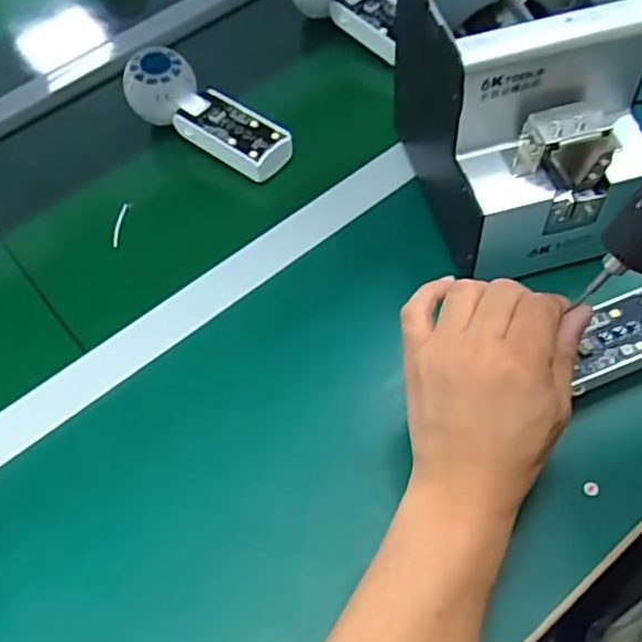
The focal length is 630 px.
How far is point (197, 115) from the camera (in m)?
0.549
